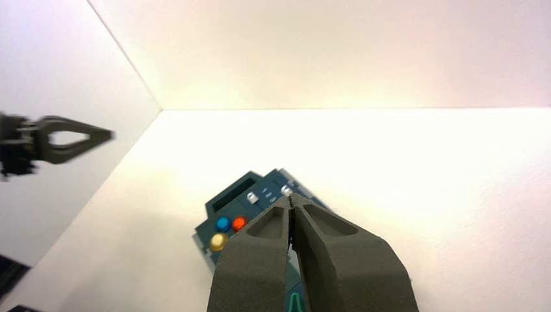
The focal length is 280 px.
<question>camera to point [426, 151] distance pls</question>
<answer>Approximately 60.3 centimeters</answer>
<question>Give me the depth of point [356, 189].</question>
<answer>Approximately 58.7 centimeters</answer>
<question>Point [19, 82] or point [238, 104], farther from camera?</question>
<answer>Point [238, 104]</answer>
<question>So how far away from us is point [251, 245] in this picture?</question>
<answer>Approximately 8.2 centimeters</answer>
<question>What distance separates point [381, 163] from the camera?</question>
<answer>Approximately 61.5 centimeters</answer>
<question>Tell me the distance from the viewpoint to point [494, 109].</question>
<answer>Approximately 63.0 centimeters</answer>
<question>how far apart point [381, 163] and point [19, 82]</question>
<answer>Approximately 86.7 centimeters</answer>
